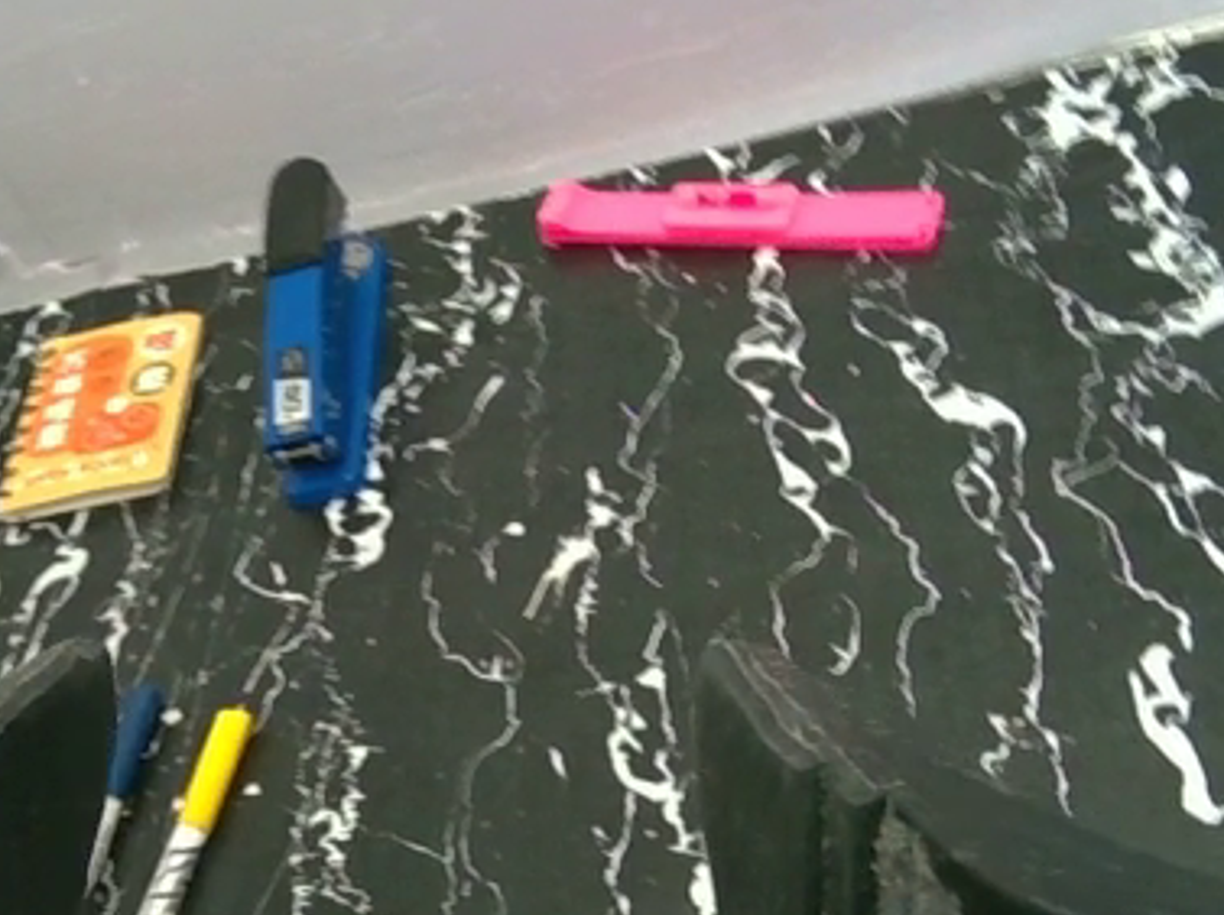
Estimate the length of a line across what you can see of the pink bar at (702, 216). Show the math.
Physical span ≈ 15.9 cm
Edges: (540, 214), (943, 219)
Apparent span = sqrt((943 - 540)^2 + (219 - 214)^2) = 403 px
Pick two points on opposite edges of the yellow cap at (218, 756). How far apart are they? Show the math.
Physical span ≈ 4.1 cm
Edges: (191, 827), (238, 709)
Apparent span = sqrt((238 - 191)^2 + (827 - 709)^2) = 127 px
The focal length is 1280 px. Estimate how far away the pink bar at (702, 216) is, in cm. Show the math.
Distance = focal length * physical span / apparent span = 1280 * 15.9 / 403 = 50.5 cm
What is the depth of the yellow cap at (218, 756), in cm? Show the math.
Distance = focal length * physical span / apparent span = 1280 * 4.1 / 127 = 41.3 cm
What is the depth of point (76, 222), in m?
0.63
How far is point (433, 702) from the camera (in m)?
0.41
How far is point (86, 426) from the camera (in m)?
0.55
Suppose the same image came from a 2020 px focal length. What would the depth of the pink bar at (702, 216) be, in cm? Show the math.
Distance = focal length * physical span / apparent span = 2020 * 15.9 / 403 = 79.7 cm
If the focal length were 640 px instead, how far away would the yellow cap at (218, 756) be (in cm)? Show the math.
Distance = focal length * physical span / apparent span = 640 * 4.1 / 127 = 20.7 cm
